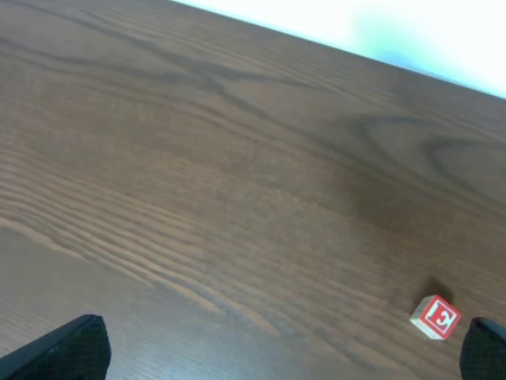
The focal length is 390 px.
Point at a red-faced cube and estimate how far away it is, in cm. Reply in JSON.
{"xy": [436, 317], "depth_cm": 36.0}
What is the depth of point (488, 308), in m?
0.39
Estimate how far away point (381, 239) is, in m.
0.42
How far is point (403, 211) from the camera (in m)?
0.43
